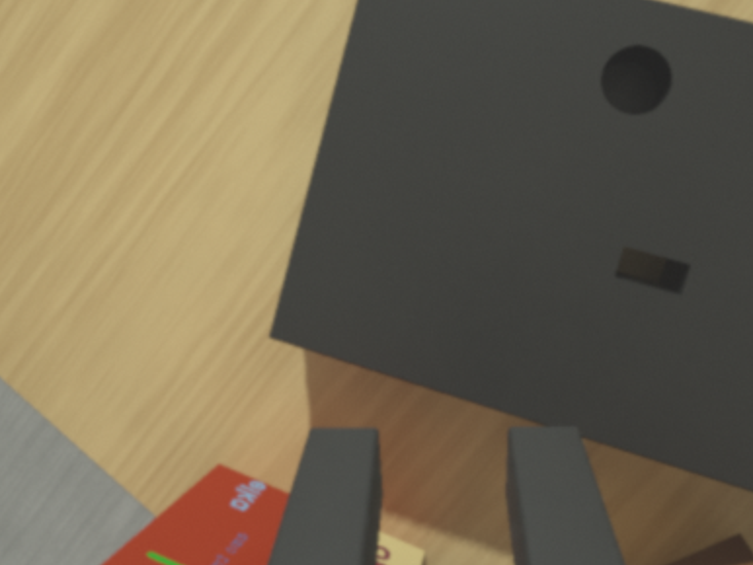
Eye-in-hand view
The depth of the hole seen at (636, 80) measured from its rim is 0.014 m.
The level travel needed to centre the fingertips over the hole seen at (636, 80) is 0.061 m.
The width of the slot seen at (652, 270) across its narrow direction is 0.006 m.
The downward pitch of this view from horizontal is 76 degrees.
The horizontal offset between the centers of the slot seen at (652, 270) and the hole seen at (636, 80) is 0.033 m.
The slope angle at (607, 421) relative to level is 0 degrees.
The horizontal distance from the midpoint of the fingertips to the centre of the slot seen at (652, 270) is 0.039 m.
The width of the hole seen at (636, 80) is 0.012 m.
